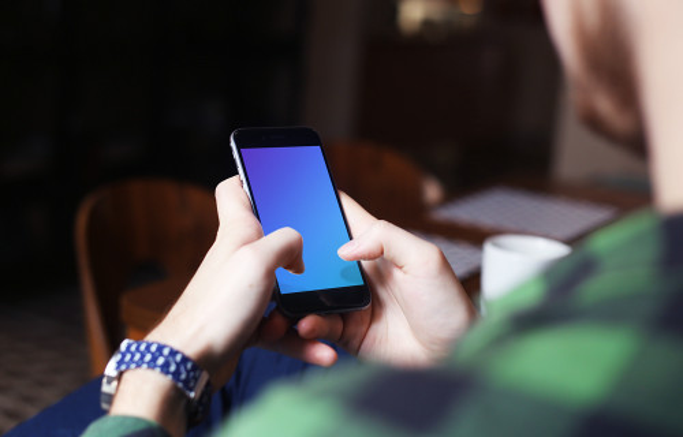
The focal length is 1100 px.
**What's the smartphone's width?**
0.060 m

**At what distance from the camera does the wristwatch appear?**
0.703 m

**How long would a straight line from the white mug at (515, 261) to the white paper on table at (526, 213) be?**
0.487 m

